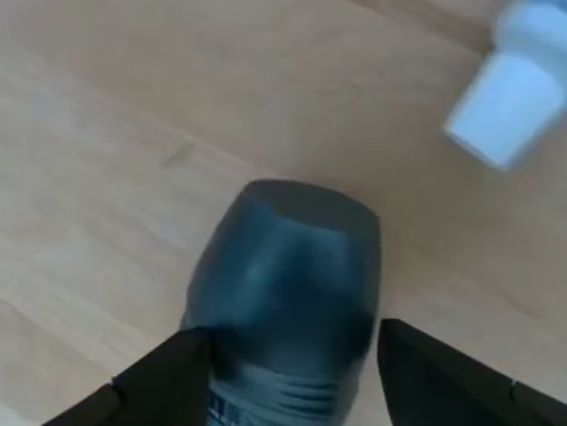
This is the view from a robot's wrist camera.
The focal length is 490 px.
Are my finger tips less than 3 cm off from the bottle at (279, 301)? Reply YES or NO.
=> YES
